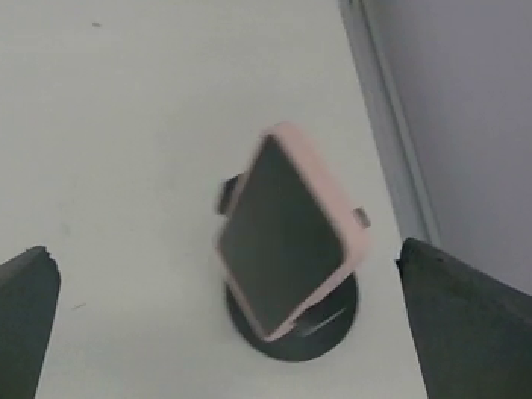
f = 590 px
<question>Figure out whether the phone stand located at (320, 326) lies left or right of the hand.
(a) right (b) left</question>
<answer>(a)</answer>
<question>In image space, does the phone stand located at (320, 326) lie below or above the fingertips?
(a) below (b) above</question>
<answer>(a)</answer>
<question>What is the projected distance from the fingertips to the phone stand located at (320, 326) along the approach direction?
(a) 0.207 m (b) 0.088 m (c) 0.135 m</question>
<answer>(c)</answer>
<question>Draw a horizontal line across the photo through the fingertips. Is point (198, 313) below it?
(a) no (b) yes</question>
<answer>(b)</answer>
